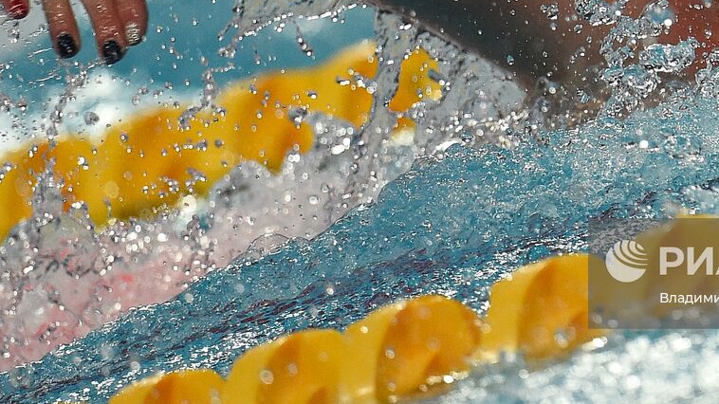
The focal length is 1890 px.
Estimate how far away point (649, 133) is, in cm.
124.4
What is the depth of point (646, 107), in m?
1.286
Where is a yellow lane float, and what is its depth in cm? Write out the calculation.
Pixel: (409, 349)
Endpoints: (352, 382), (475, 313)
Size in the image = sqrt((475 - 352)^2 + (382 - 313)^2) = 141 px
Actual size: about 7.7 cm
Distance = focal length * actual size / size in the image = 1890 * 7.7 / 141 = 103.2 cm
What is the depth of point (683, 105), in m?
1.268
